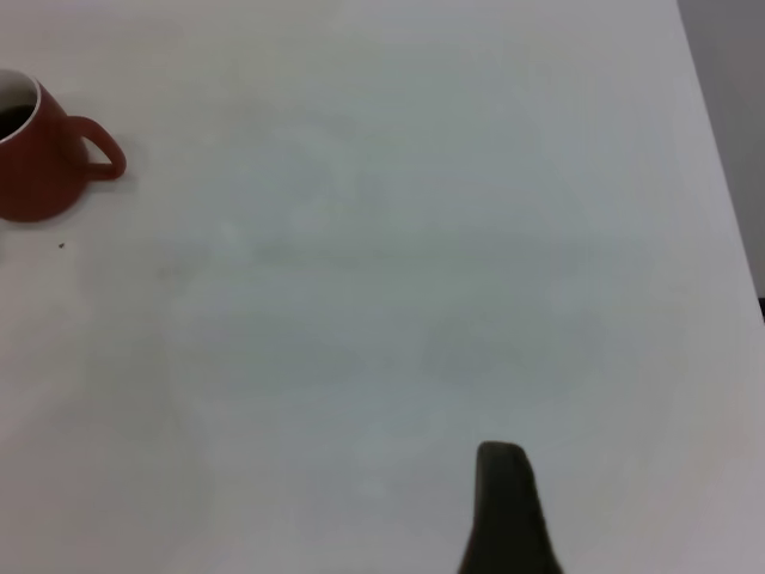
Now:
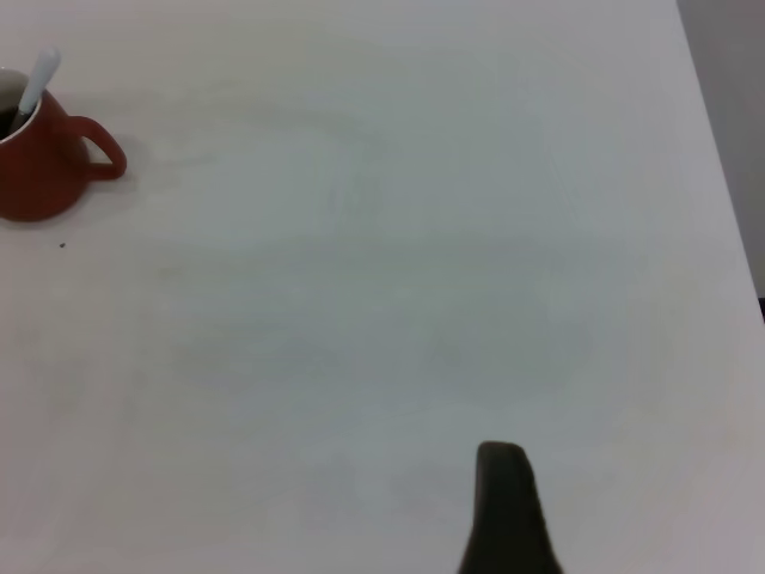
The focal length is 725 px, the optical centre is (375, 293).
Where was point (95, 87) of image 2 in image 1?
[94, 87]
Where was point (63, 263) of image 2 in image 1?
[63, 263]
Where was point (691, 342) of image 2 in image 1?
[691, 342]
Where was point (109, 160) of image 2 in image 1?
[108, 160]
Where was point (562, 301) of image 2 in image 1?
[562, 301]
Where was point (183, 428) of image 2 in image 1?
[183, 429]
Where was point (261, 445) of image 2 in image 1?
[261, 445]
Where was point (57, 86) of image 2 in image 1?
[57, 87]
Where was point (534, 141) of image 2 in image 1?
[534, 141]
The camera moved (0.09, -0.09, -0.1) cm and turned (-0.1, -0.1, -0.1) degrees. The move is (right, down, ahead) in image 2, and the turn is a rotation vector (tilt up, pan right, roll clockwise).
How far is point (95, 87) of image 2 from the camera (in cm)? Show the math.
Same point in image 1: (94, 87)
Lens distortion: small
Corrected for the turn = (94, 87) rotated by (0.1, 0.1, 0.1) degrees = (96, 85)
Disparity in y = 85 - 87 = -2 px, too small to triangulate
Depth by eye: about 65.7 cm
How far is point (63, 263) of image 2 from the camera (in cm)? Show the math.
Same point in image 1: (63, 263)
Lens distortion: small
Corrected for the turn = (63, 263) rotated by (0.1, 0.1, 0.1) degrees = (65, 261)
Disparity in x = 65 - 63 = 2 px, too small to triangulate
Depth by eye: about 56.5 cm
